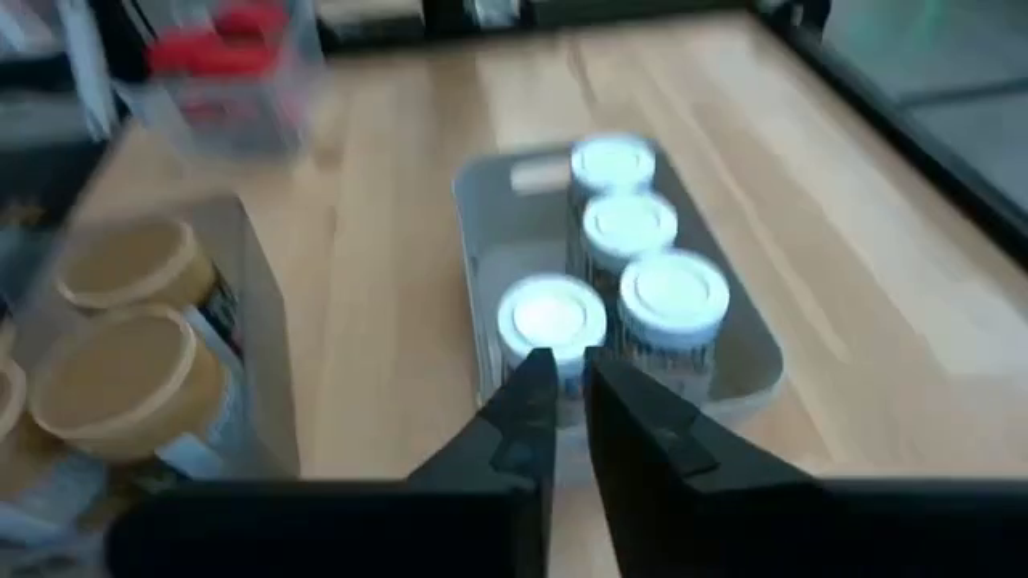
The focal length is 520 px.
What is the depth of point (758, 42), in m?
0.59
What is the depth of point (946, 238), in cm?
38.0
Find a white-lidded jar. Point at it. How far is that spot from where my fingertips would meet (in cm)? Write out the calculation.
Where the fingertips would meet: pixel (564, 378), depth ≈ 10.9 cm
White-lidded jar: pixel (672, 304), depth ≈ 21.2 cm
Forward = object depth − fingertip depth = 21.2 − 10.9 = 10.3 cm
Right of the fingertips ≈ 5.4 cm
Down from the fingertips ≈ -1.2 cm
Distance = √(forward² + right² + down²) = √(10.3² + 5.4² + (-1.2)²) = 11.7 cm
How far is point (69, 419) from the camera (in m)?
0.19
